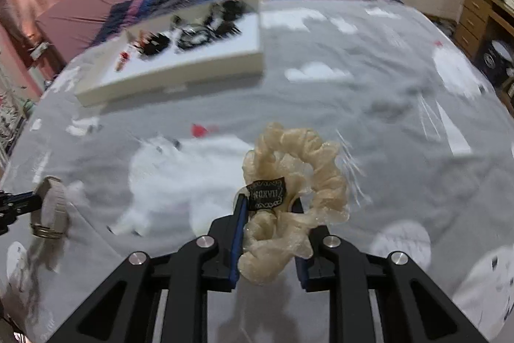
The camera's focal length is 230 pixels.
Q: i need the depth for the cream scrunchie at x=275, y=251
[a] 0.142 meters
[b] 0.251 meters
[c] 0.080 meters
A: c
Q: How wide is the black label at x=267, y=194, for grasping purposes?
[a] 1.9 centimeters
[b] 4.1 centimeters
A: a
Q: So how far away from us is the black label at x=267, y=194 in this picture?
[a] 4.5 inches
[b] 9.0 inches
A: a
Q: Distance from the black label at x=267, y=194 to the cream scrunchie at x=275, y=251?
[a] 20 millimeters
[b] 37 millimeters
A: b
